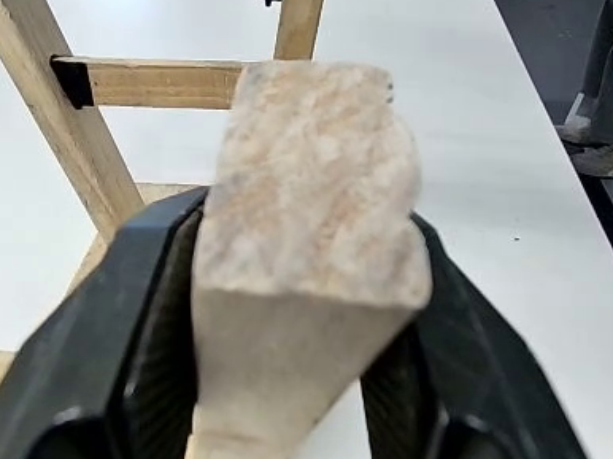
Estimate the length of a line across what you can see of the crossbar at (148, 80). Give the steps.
Actual size ~ 2.0 cm
Edge pixels: (147, 107), (149, 61)
Size in pixels = sqrt((149 - 147)**2 + (107 - 61)**2) = 46 px
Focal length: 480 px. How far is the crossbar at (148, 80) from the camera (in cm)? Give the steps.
Distance from the camera = focal length * actual size / size in pixels = 480 * 2.0 / 46 = 20.9 cm
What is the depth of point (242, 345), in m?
0.066
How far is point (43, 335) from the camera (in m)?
0.059
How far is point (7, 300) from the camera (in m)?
0.315
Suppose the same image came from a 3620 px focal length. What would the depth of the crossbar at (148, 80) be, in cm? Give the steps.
Distance from the camera = focal length * actual size / size in pixels = 3620 * 2.0 / 46 = 157.4 cm
